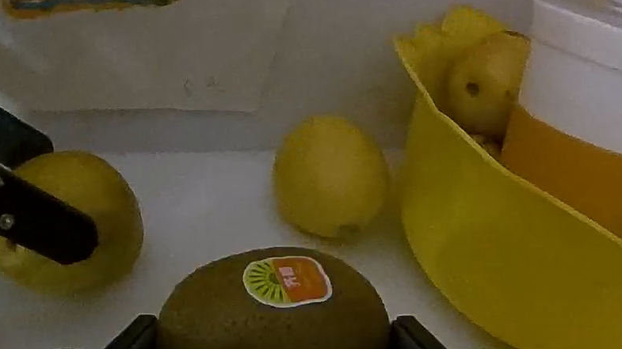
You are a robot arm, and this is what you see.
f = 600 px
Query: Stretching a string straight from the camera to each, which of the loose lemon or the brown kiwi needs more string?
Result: The loose lemon
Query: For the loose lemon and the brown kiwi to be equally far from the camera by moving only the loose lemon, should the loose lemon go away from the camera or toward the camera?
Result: Toward the camera
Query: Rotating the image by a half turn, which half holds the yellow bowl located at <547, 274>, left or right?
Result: Left
